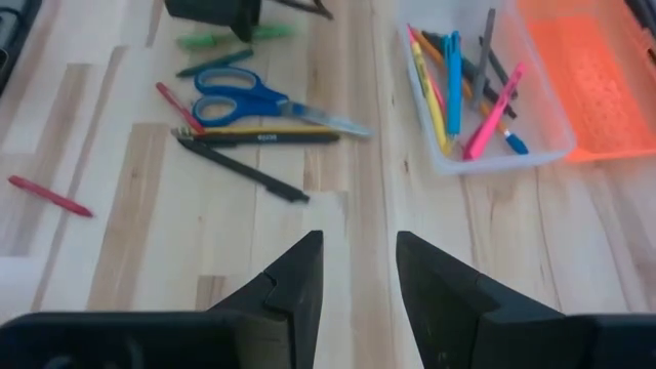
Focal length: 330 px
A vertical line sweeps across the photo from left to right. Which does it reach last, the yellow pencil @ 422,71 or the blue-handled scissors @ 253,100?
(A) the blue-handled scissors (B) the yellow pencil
B
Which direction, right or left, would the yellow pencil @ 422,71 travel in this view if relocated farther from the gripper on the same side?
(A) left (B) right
B
